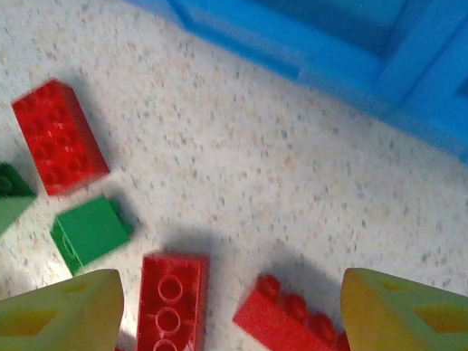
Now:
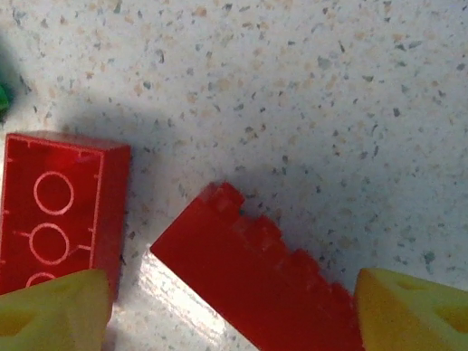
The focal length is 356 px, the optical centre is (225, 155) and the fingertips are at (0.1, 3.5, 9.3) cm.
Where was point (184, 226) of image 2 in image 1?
[247, 303]
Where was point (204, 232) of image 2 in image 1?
[261, 306]
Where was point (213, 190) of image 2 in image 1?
[261, 279]
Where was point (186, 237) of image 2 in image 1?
[252, 309]
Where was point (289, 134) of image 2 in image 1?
[302, 241]
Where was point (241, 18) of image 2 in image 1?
[267, 176]
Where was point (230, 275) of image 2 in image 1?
[279, 330]
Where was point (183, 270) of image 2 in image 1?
[252, 329]
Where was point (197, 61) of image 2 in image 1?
[244, 202]
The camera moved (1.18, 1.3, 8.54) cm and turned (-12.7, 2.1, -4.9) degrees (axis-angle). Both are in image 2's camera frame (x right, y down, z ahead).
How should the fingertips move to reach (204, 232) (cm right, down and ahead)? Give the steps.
In image 1: (261, 306)
Lens distortion: small
Corrected for the turn = (261, 306) rotated by (12.7, -2.1, 4.9) degrees = (237, 221)
Parallax in x = 237 − 204 = 33 px
Pixels from centre = 237 − 225 = 12 px
Depth = (focal length × move right − pixels from centre × move ahead) / parallax = (356 × 1.18 − 12 × 8.54) / 33 = (420.08 − 102.48) / 33 = 317.6 / 33 = 9.6 cm
Right of the camera = (x − centre x) × depth / focal length = (204 − 225) × 9.6 / 356 = -0.6 cm
Down from the camera = (y − centre y) × depth / focal length = (232 − 155) × 9.6 / 356 = 2.1 cm
Offset = (right, down, depth) − fingertips = (-0.6, 2.1, 9.6) − (0.1, 3.5, 9.3) = (-0.7, -1.4, 0.3) cm
Is that point where the fingertips would close? maybe
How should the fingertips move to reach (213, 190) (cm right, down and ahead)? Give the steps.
In image 1: (261, 279)
Lens distortion: small
Corrected for the turn = (261, 279) rotated by (12.7, -2.1, 4.9) degrees = (239, 197)
Parallax in x = 239 − 213 = 26 px
Pixels from centre = 239 − 225 = 14 px
Depth = (focal length × move right − pixels from centre × move ahead) / parallax = (356 × 1.18 − 14 × 8.54) / 26 = (420.08 − 119.56) / 26 = 300.52 / 26 = 11.6 cm
Right of the camera = (x − centre x) × depth / focal length = (213 − 225) × 11.6 / 356 = -0.4 cm
Down from the camera = (y − centre y) × depth / focal length = (190 − 155) × 11.6 / 356 = 1.1 cm
Offset = (right, down, depth) − fingertips = (-0.4, 1.1, 11.6) − (0.1, 3.5, 9.3) = (-0.5, -2.4, 2.3) cm
Is that point where the fingertips would close? no
